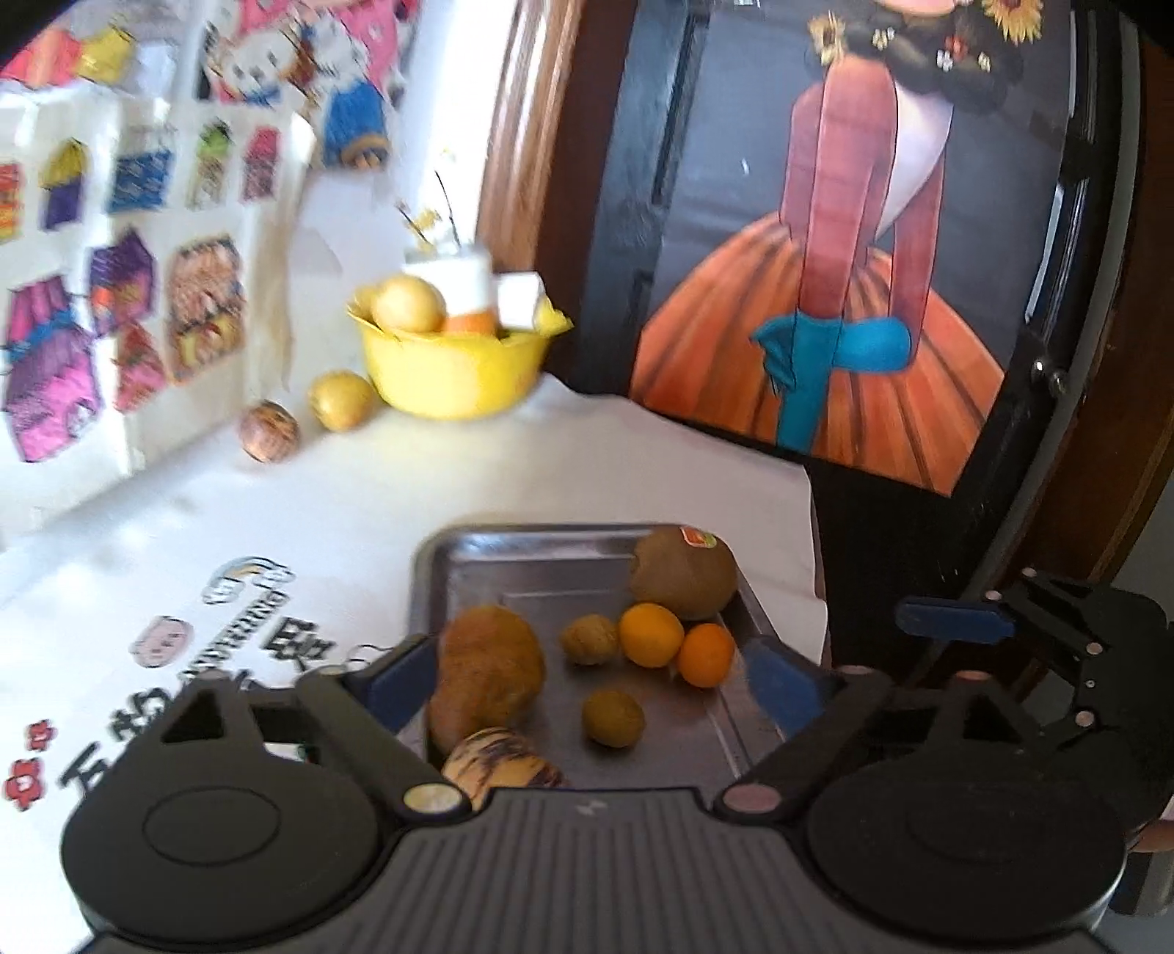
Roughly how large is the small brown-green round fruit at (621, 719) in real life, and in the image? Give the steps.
True span ~ 2.8 cm
Endpoints: (582, 719), (644, 719)
Span in pixels = 644 - 582 = 62 px
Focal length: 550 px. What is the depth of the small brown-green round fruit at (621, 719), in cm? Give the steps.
Depth = focal length * true span / span in pixels = 550 * 2.8 / 62 = 24.8 cm
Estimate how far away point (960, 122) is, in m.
0.503
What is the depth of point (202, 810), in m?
0.046
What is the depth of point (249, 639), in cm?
24.7
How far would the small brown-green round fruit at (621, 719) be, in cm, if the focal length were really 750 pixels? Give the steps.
Depth = focal length * true span / span in pixels = 750 * 2.8 / 62 = 33.9 cm
